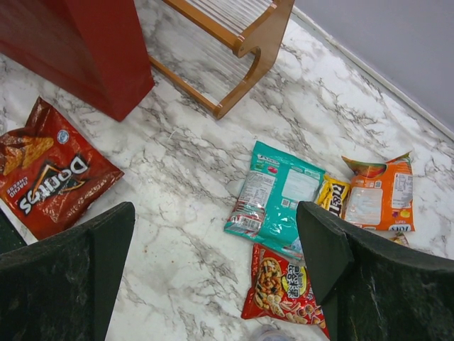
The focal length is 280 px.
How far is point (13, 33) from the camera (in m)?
0.437
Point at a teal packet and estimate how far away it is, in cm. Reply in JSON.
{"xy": [277, 195], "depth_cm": 46.8}
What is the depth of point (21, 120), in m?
0.522
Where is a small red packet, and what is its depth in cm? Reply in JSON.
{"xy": [284, 288], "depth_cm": 40.5}
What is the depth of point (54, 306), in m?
0.078
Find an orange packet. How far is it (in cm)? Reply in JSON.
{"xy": [376, 195], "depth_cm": 46.9}
